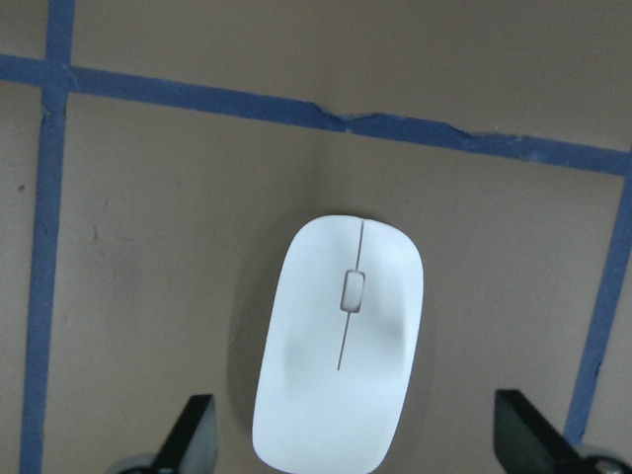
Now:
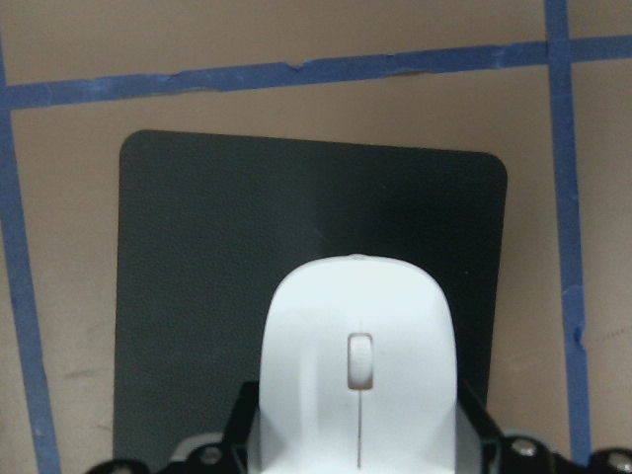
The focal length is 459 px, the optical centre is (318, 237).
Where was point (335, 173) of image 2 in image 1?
out of view
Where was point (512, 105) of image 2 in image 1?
out of view
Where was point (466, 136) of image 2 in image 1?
out of view
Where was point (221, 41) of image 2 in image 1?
out of view
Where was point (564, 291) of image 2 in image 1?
out of view
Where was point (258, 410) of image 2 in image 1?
on the gripper
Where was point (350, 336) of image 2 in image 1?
moved
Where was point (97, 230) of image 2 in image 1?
out of view
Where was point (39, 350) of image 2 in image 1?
out of view
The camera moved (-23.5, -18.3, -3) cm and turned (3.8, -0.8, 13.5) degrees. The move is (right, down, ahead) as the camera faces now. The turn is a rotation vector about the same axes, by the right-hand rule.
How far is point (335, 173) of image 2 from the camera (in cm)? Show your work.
In image 1: out of view, so can't triangulate
Depth by eye ≈ 19.5 cm
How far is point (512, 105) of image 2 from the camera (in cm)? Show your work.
In image 1: out of view, so can't triangulate
Depth by eye ≈ 19.6 cm
